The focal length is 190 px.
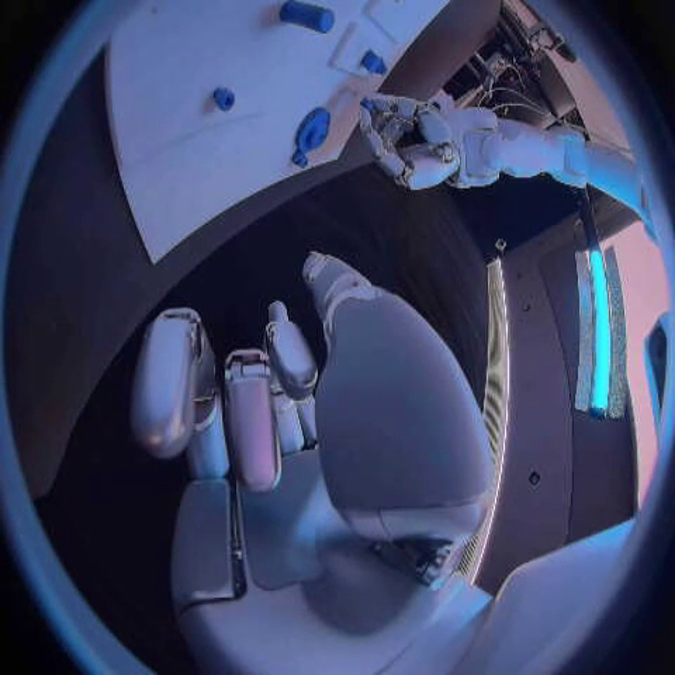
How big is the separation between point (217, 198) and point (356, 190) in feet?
1.414

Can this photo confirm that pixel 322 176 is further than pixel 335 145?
Yes

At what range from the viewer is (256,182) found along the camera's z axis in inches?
8.66

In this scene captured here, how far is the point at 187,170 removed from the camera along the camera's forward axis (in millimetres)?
118

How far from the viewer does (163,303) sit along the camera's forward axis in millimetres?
208

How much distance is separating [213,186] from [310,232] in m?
0.247

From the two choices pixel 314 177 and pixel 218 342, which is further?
pixel 314 177

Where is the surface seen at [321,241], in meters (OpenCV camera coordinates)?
(-0.028, -0.172, 0.411)

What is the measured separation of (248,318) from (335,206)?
0.315 m

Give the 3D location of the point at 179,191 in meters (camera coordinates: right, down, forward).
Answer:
(-0.148, -0.110, 0.125)

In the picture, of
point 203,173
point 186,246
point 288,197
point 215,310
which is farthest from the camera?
point 288,197

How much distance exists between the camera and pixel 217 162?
142mm

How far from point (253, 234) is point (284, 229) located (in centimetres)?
6.7

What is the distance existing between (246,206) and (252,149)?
116 millimetres

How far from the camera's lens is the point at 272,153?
0.200 meters

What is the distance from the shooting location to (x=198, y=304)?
0.245 m

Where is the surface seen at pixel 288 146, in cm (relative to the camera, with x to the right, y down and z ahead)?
(-6.3, -21.3, 21.3)

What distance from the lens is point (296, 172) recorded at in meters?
0.278

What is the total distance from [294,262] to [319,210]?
0.439ft

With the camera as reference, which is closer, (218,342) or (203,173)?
(203,173)

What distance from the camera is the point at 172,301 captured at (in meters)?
0.216

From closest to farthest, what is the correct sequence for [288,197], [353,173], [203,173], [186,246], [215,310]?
[203,173] < [186,246] < [215,310] < [288,197] < [353,173]

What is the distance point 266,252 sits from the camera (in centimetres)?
32.3
